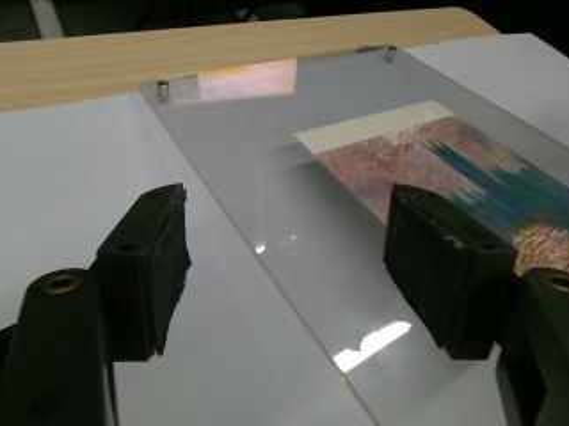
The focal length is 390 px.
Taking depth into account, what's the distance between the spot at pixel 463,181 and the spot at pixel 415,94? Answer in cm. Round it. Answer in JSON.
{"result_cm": 13}
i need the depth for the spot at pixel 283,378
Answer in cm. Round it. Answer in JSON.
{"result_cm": 18}
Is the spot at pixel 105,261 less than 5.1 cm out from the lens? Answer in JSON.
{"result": false}
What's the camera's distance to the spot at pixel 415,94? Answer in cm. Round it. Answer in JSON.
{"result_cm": 33}
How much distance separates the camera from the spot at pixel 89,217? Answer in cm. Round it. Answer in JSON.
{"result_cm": 20}
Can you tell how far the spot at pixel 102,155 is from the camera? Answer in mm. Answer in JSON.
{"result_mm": 222}
